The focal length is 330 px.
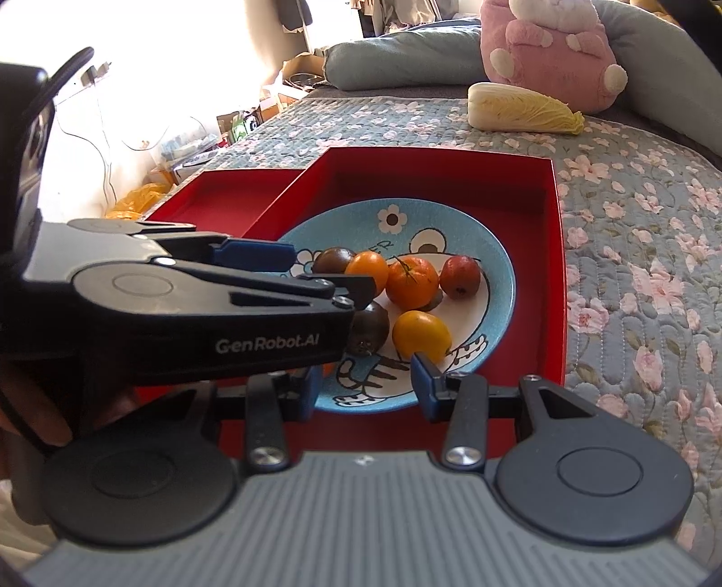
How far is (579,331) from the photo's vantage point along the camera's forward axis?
0.682 ft

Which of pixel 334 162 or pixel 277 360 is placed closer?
pixel 277 360

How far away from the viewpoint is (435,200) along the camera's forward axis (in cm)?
33.6

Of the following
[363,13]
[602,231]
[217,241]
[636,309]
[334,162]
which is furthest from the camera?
[363,13]

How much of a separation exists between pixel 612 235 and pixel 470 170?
0.163m

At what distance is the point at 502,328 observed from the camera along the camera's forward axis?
0.185 m

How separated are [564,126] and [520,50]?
0.210m

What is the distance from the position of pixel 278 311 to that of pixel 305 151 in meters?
0.492

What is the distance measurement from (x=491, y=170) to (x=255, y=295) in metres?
0.271

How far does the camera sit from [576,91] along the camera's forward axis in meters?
0.471

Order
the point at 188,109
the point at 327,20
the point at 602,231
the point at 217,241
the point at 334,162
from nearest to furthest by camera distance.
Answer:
the point at 217,241 → the point at 602,231 → the point at 334,162 → the point at 188,109 → the point at 327,20

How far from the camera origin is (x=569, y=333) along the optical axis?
0.210 m

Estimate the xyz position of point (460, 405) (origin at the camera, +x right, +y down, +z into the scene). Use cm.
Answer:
(2.3, 3.2, 7.7)

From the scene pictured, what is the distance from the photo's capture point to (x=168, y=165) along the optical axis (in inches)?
45.28

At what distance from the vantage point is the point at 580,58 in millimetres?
438

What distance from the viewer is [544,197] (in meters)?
0.284

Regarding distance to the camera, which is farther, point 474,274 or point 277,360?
point 474,274

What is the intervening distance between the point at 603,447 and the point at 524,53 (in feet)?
2.259

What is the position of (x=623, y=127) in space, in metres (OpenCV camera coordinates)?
(0.498, -0.293, 0.459)

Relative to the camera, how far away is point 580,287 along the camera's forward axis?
0.237 metres

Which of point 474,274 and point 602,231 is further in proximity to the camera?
point 602,231

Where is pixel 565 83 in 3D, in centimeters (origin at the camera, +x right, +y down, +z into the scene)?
(37.4, -36.8, 47.0)

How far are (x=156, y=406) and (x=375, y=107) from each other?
70.8 cm
